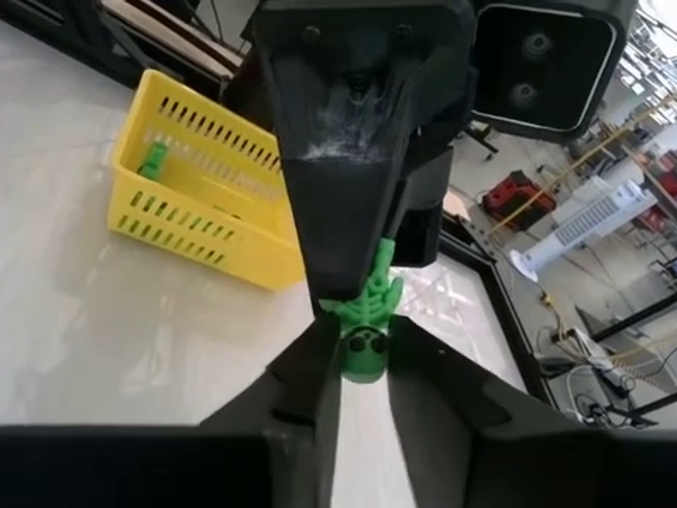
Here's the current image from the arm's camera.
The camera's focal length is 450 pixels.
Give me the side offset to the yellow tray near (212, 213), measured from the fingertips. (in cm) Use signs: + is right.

-7.5

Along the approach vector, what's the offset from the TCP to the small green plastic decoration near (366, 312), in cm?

0.5

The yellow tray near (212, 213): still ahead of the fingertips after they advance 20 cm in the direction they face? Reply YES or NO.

NO.

